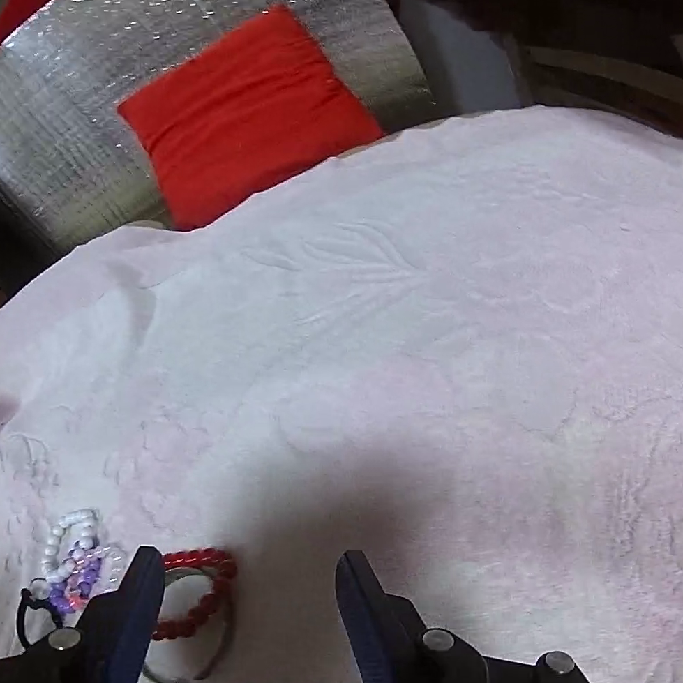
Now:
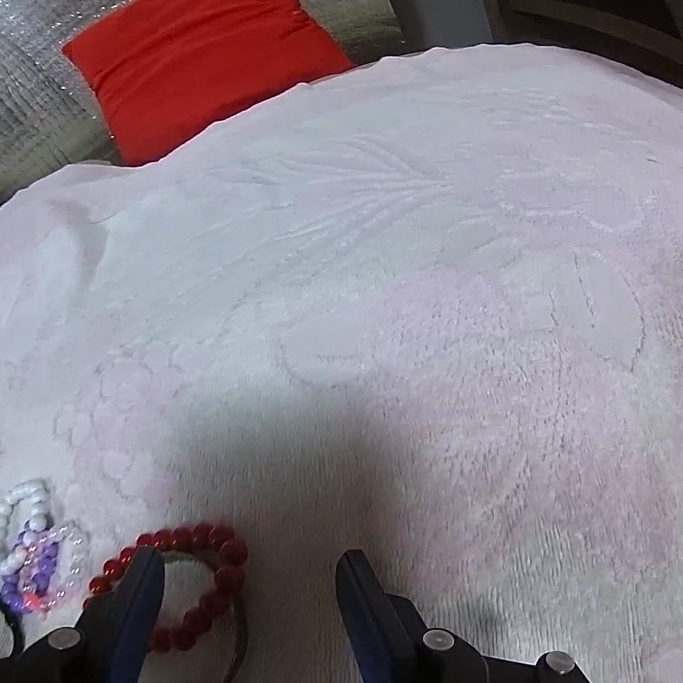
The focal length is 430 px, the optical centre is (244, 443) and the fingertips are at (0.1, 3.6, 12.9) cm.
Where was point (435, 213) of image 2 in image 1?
[411, 306]
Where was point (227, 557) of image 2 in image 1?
[223, 571]
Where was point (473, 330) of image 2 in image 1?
[421, 410]
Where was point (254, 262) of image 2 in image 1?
[268, 346]
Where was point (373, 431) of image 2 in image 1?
[336, 487]
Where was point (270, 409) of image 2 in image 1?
[266, 467]
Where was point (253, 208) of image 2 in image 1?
[272, 294]
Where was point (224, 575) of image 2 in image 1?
[219, 585]
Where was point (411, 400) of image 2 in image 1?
[366, 464]
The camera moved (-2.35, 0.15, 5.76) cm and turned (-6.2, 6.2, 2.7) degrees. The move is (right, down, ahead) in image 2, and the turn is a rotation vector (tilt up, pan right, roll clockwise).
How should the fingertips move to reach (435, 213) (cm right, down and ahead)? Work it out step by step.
Match in image 1: (411, 306)
Lens distortion: too large to triangulate
Depth by eye ≈ 17.4 cm
Right of the camera ≈ 9.4 cm
Down from the camera ≈ -11.3 cm
From the fingertips = (right, down, depth) - fingertips = (9.4, -11.3, 17.4) - (0.1, 3.6, 12.9) = (9.3, -14.9, 4.5) cm
If I closed now, would that point be between the fingertips? no
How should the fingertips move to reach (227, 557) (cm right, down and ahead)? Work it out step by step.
Match in image 1: (223, 571)
Lens distortion: small
Without the rotation = (223, 571) rotated by (6.2, -6.2, -2.7) degrees = (182, 525)
Disparity in x = 182 - 227 = -45 px
Pixels from centre = 182 - 244 = -62 px
Depth = (focal length × move right - pixels from centre × move ahead) / disparity = (430 × (-2.35) - (-62) × 5.76) / (-45) = (-1010.5 - (-357.12)) / (-45) = -653.38 / (-45) = 14.5 cm
Right of the camera = (x - centre x) × depth / focal length = (227 - 244) × 14.5 / 430 = -0.6 cm
Down from the camera = (y - centre y) × depth / focal length = (557 - 443) × 14.5 / 430 = 3.8 cm
From the fingertips = (right, down, depth) - fingertips = (-0.6, 3.8, 14.5) - (0.1, 3.6, 12.9) = (-0.7, 0.2, 1.6) cm
If I closed now, would that point be between the fingertips? maybe
